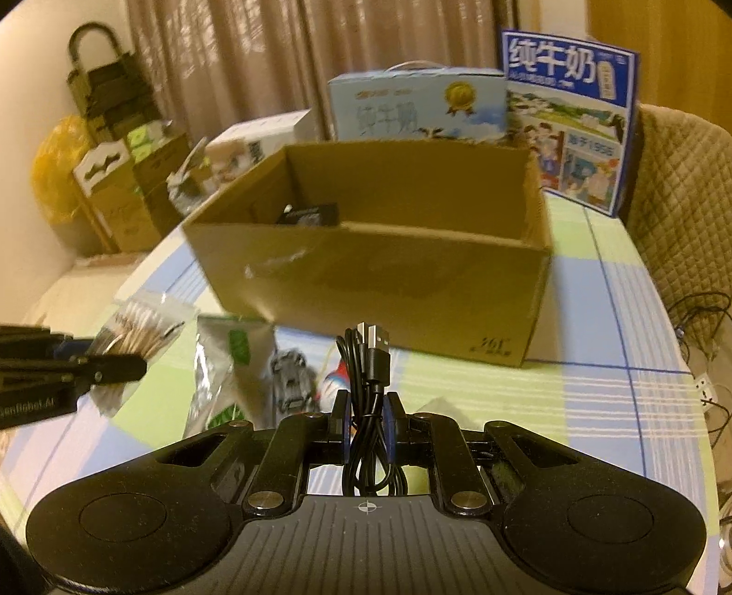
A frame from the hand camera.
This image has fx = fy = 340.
> Depth estimate for the spot at 632,393, please. I need it in cm.
roughly 24.0 cm
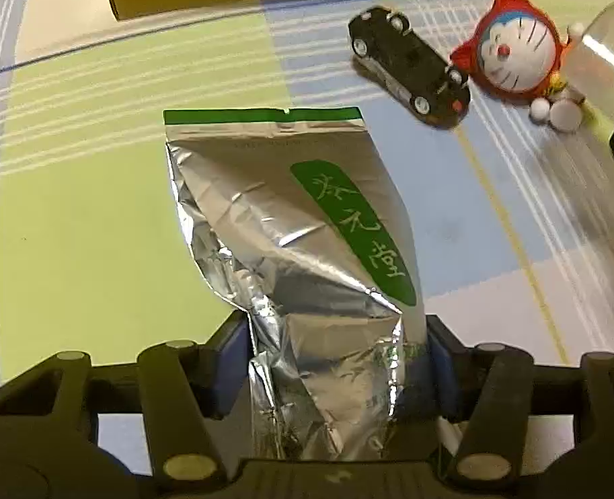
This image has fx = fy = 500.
> Depth estimate for the spot at 272,421, please. I need it in cm.
roughly 13.6 cm
